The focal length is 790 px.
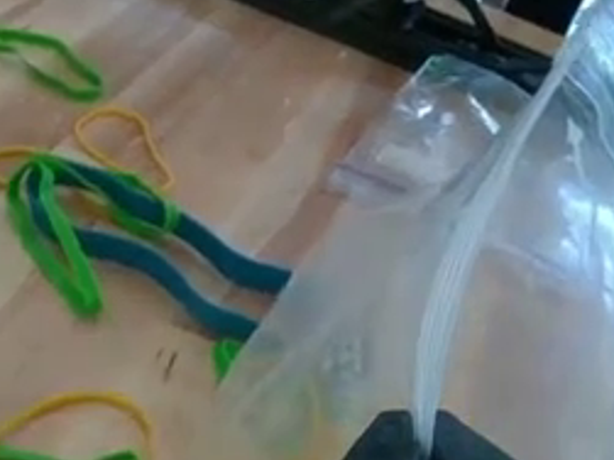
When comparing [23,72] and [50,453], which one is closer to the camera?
[50,453]

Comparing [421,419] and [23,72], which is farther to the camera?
[23,72]

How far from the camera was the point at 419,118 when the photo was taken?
1.583ft

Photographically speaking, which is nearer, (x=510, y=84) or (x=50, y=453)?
(x=50, y=453)

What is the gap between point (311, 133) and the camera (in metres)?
0.452

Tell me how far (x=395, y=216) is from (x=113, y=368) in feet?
0.572

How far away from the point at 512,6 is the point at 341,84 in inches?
15.37

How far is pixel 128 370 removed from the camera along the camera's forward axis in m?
0.288

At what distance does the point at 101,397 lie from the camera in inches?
10.78

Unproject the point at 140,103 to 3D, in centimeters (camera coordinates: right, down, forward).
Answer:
(-8.8, -6.5, 43.0)

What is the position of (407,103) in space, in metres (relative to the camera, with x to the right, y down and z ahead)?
(0.062, -0.076, 0.492)

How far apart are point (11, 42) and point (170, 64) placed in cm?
8.5

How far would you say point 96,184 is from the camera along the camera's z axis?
0.353 m

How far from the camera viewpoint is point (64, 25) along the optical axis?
1.552ft

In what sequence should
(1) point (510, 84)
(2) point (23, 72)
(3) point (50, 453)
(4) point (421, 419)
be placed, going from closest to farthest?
1. (4) point (421, 419)
2. (3) point (50, 453)
3. (2) point (23, 72)
4. (1) point (510, 84)

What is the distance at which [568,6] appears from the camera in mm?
831

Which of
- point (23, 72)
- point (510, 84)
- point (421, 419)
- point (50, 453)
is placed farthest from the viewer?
point (510, 84)

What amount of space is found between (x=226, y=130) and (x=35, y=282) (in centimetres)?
15.4

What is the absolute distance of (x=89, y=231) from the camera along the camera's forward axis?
328 mm

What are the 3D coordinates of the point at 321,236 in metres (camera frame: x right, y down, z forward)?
(0.007, 0.004, 0.381)

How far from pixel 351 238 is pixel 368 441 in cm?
29.2

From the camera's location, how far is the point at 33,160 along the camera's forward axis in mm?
349

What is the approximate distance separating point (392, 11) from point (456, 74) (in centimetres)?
7.4
